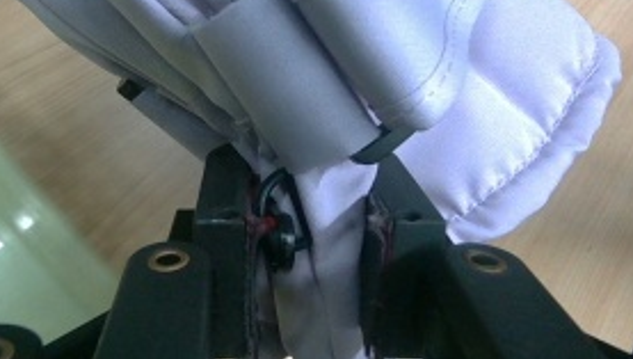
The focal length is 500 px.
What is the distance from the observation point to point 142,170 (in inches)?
9.49

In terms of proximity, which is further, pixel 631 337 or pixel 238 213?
pixel 631 337

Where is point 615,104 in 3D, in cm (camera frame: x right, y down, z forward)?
(20.9, -5.4, 37.7)

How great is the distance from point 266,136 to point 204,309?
1.19 inches

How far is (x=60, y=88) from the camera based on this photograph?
243 millimetres

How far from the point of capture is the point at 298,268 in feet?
0.29

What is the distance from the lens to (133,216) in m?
0.23

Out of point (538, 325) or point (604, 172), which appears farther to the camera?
point (604, 172)

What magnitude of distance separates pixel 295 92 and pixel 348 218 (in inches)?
1.03

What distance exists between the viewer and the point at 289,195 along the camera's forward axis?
8.7cm

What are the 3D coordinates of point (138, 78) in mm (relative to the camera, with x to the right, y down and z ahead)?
(-35, -20, 94)

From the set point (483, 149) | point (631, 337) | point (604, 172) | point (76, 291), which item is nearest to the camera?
point (483, 149)

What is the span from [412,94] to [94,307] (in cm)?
18.9

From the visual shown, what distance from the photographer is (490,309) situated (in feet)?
0.21

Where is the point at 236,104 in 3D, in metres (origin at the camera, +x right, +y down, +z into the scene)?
(-0.013, -0.013, 0.081)

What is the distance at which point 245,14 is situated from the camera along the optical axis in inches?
2.69

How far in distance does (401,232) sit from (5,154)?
0.706 ft

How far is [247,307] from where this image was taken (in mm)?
81

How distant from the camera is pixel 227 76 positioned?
0.243ft

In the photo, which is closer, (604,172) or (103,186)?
(103,186)

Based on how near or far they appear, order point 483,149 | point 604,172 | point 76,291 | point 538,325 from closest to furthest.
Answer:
point 538,325, point 483,149, point 76,291, point 604,172

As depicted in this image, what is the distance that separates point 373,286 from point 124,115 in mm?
205

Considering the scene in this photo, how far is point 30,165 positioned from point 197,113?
0.17 metres
